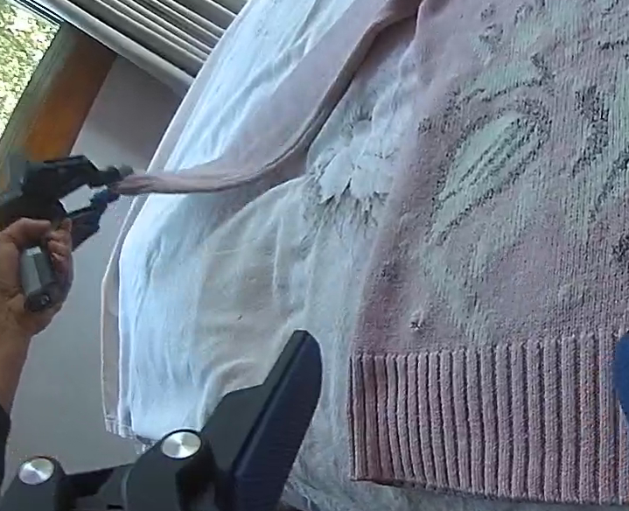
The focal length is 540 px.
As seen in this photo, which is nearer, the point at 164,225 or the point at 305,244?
the point at 305,244

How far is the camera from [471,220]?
28.4 centimetres

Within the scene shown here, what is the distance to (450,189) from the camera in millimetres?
311

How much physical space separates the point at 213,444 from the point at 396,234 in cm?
25.6

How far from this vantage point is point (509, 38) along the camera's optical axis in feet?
1.008

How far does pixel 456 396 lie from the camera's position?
0.261m

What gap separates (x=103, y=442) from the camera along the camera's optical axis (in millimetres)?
1299

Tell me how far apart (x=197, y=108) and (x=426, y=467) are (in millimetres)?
708

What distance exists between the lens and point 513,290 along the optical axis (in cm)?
24.5

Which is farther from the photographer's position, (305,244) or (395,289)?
(305,244)

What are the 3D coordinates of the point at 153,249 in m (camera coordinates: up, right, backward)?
(0.003, -0.213, -0.686)

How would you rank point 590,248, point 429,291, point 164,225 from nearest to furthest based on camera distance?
point 590,248
point 429,291
point 164,225

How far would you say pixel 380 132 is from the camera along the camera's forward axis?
0.409 m

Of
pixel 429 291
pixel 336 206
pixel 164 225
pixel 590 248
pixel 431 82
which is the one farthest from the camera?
pixel 164 225

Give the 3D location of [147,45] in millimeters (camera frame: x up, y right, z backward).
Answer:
(548, -489, -1357)

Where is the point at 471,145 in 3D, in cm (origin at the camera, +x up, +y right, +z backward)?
(6.6, 9.3, -30.6)

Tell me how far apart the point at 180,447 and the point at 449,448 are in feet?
0.687

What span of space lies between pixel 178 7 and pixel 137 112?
313 mm

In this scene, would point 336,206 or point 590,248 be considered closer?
point 590,248

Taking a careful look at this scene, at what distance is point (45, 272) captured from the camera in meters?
0.461

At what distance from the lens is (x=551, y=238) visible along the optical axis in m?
0.233

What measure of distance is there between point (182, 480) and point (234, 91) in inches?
26.87

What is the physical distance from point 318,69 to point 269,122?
0.270ft
